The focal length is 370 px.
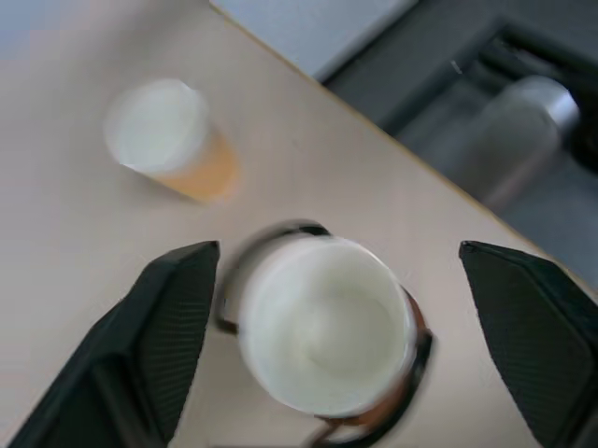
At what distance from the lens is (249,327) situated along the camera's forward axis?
170mm

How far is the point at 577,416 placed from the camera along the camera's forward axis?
0.203ft

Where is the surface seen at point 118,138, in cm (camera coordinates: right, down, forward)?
(-12.6, -6.0, 25.1)

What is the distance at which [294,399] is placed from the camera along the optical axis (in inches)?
6.28

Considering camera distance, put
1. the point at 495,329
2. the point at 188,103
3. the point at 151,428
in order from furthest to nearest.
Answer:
the point at 188,103 → the point at 495,329 → the point at 151,428

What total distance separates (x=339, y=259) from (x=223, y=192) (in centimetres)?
15.6

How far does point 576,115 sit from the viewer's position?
13.79 inches

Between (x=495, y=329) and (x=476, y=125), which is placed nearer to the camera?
(x=495, y=329)

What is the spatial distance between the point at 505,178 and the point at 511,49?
0.737 metres

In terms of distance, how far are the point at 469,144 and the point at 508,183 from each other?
0.195 feet

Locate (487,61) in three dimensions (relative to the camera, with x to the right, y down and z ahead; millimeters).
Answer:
(473, -418, 918)

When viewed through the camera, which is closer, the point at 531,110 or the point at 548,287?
the point at 548,287

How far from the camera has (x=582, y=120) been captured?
0.351 m

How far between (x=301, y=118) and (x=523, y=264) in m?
0.256

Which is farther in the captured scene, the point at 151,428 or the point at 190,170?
the point at 190,170

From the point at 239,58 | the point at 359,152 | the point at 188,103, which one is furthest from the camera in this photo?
the point at 239,58

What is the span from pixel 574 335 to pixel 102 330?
0.263ft

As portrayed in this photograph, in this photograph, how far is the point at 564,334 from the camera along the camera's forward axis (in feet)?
0.208

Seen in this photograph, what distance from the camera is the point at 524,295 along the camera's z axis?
0.074m

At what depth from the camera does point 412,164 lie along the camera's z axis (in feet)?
0.898

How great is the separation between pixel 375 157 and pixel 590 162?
0.257 metres

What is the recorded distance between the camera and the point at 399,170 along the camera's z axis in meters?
0.275

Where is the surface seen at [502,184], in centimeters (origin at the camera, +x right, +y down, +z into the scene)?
(22.0, -4.5, 39.6)
